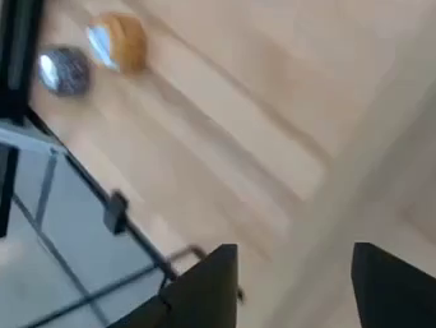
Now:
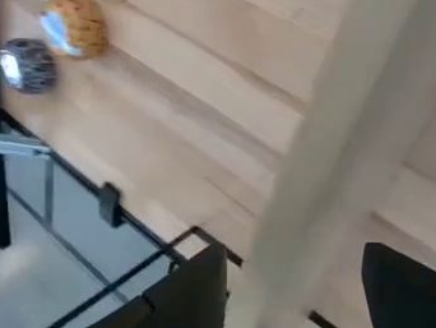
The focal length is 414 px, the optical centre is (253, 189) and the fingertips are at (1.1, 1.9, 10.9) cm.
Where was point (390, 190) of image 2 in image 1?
[387, 238]
